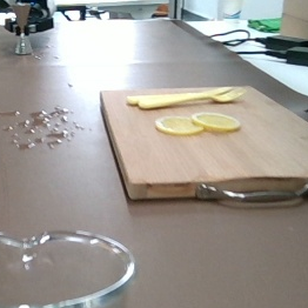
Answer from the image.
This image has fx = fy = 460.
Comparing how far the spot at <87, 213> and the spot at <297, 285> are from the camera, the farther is the spot at <87, 213>.
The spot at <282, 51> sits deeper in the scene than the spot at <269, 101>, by 421 millimetres.
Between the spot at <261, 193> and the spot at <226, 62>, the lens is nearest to the spot at <261, 193>.
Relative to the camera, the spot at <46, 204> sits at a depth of 404 millimetres.
